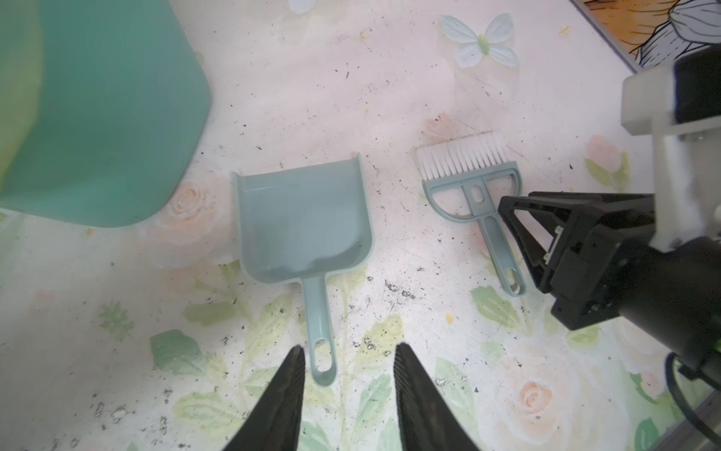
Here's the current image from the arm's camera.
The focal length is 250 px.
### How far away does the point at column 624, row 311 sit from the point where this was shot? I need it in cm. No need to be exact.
15 cm

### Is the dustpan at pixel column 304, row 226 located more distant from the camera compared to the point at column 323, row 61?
no

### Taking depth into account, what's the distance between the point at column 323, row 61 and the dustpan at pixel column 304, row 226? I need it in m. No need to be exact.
0.19 m

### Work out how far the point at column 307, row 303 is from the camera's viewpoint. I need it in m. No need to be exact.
0.23 m

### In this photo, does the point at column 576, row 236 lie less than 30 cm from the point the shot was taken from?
yes

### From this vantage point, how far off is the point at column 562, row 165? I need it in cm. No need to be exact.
29 cm

